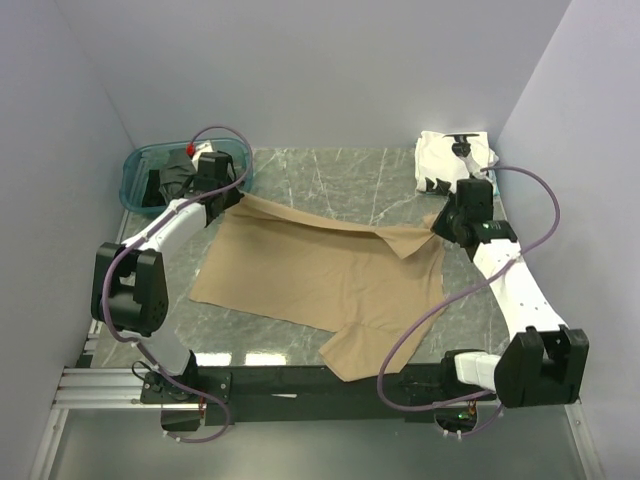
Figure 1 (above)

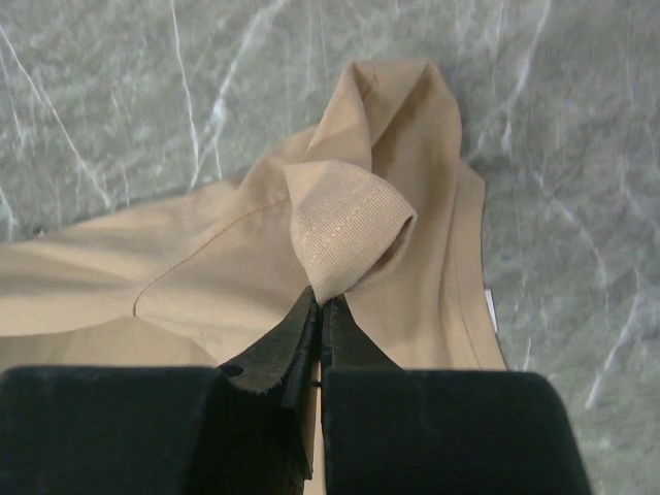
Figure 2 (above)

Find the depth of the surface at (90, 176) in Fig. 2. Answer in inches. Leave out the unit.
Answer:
14.5
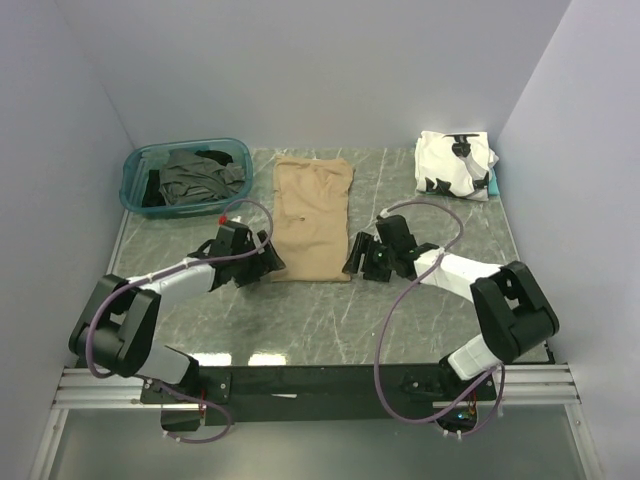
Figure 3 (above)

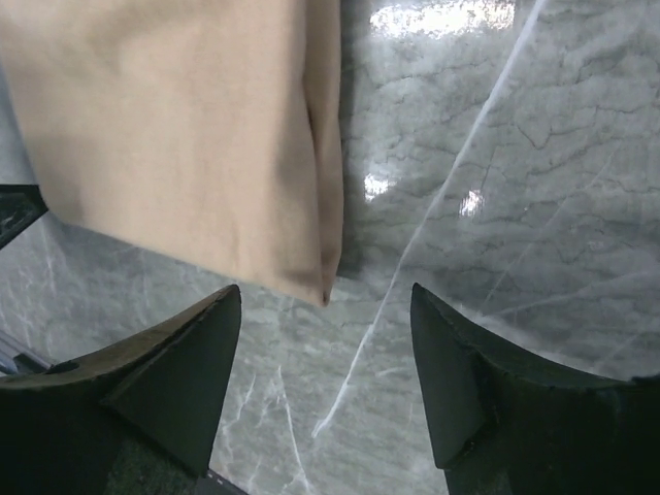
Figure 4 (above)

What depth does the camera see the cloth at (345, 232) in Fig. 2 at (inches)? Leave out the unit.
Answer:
5.8
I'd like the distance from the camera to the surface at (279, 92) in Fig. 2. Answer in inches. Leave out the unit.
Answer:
12.0
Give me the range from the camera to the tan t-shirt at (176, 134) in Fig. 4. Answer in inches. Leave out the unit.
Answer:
7.0
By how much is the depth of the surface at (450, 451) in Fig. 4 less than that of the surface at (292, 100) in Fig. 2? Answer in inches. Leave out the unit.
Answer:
8.2
